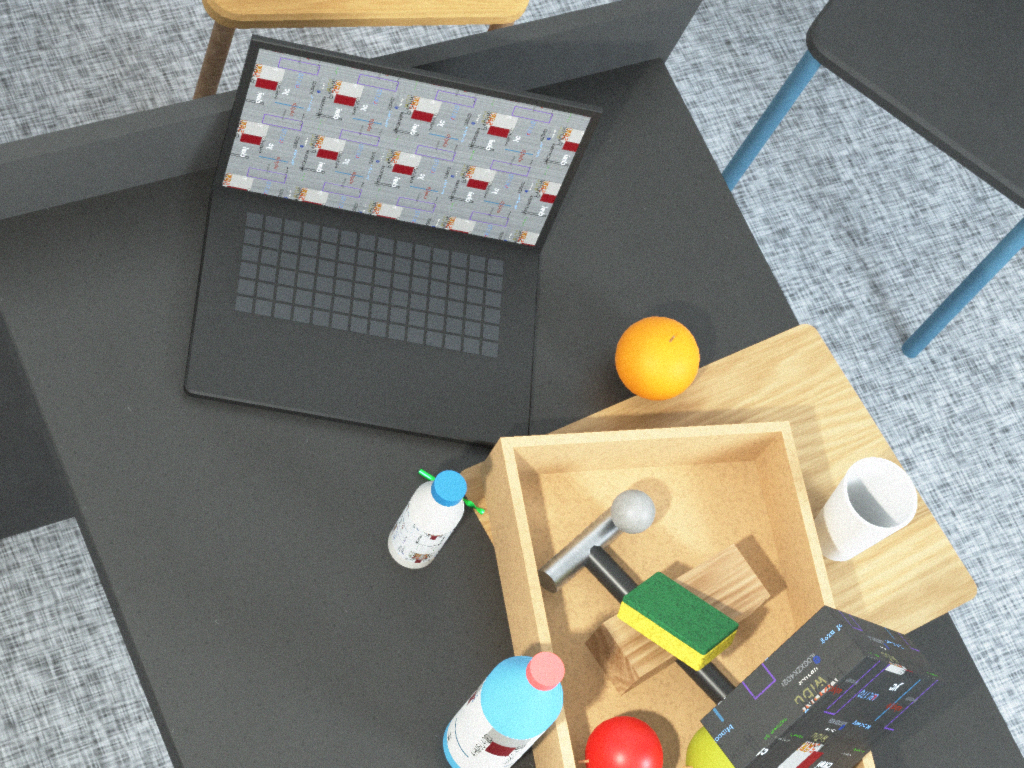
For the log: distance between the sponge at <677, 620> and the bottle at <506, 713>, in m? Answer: 0.23
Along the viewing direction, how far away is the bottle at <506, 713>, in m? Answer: 1.94
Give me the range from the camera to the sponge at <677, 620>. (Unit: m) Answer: 2.10
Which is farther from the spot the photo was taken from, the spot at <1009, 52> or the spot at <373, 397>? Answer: spot at <1009, 52>
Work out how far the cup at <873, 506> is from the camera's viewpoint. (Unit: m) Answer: 2.27
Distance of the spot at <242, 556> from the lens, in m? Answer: 2.11
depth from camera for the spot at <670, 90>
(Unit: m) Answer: 2.48
